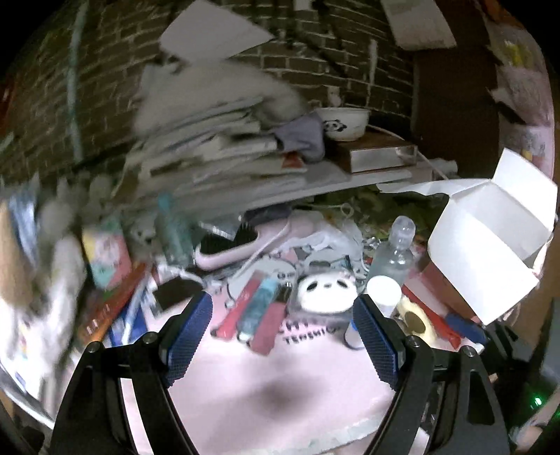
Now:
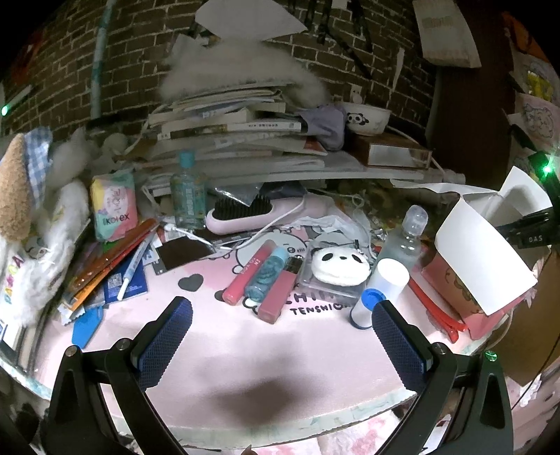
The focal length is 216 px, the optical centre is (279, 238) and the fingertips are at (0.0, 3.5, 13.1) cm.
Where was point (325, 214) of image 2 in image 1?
[313, 231]
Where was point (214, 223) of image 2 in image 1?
[203, 260]
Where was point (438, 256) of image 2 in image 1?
[432, 263]
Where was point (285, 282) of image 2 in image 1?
[275, 313]
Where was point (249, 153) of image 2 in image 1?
[227, 181]
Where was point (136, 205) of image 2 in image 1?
[127, 250]
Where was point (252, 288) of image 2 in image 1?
[244, 323]
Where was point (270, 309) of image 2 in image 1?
[263, 342]
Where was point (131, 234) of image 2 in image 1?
[127, 279]
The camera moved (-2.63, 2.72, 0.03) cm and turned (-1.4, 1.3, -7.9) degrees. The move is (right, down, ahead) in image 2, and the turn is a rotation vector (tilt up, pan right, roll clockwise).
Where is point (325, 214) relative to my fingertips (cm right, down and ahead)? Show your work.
In image 1: (313, 231)
Lens distortion: small
Without the rotation = (313, 231) rotated by (1.4, -1.3, 7.9) degrees = (309, 230)
Parallax in x = 309 - 325 = -16 px
Pixels from centre = 309 - 279 = 30 px
Depth = (focal length × move right - pixels from centre × move ahead) / parallax = (216 × (-2.63) - 30 × 0.03) / (-16) = (-568.08 - 0.9) / (-16) = -568.98 / (-16) = 35.6 cm
Right of the camera ≈ 7.7 cm
Down from the camera ≈ -4.2 cm
From the fingertips = (right, down, depth) - fingertips = (7.7, -4.2, 35.6) - (0.0, 3.5, 13.1) = (7.7, -7.7, 22.5) cm
Would closing now pinch that exact spot? no
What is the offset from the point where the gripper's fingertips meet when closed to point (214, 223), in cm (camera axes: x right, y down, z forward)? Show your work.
In image 1: (203, 260)
Lens distortion: small
Without the rotation = (203, 260) rotated by (1.4, -1.3, 7.9) degrees = (196, 244)
Parallax in y = 244 - 223 = 21 px
Pixels from centre = 244 - 238 = 6 px
Depth = (focal length × move down - pixels from centre × move ahead) / parallax = (216 × 2.72 - 6 × 0.03) / 21 = (587.52 - 0.18) / 21 = 587.34 / 21 = 28.0 cm
Right of the camera ≈ -8.7 cm
Down from the camera ≈ -2.1 cm
From the fingertips = (right, down, depth) - fingertips = (-8.7, -2.1, 28.0) - (0.0, 3.5, 13.1) = (-8.7, -5.6, 14.9) cm
Would closing now pinch that exact spot? no
